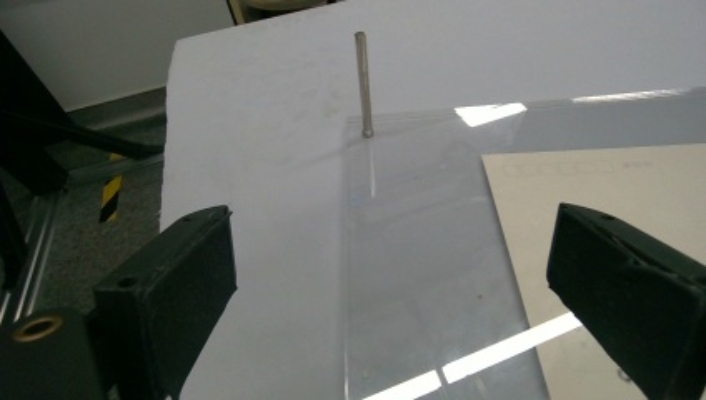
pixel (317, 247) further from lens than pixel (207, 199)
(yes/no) no
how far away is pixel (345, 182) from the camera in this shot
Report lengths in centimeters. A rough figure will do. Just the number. 22
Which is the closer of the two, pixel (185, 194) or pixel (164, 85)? pixel (185, 194)
